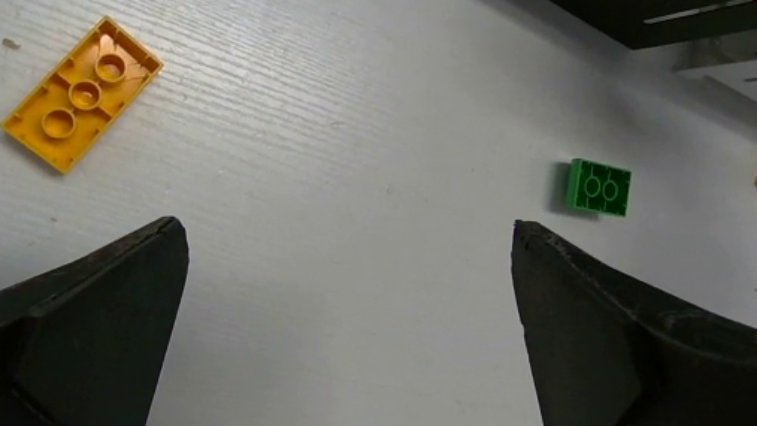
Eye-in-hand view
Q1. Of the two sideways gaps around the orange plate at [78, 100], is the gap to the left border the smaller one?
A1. yes

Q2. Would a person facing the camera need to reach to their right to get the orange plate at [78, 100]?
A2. yes

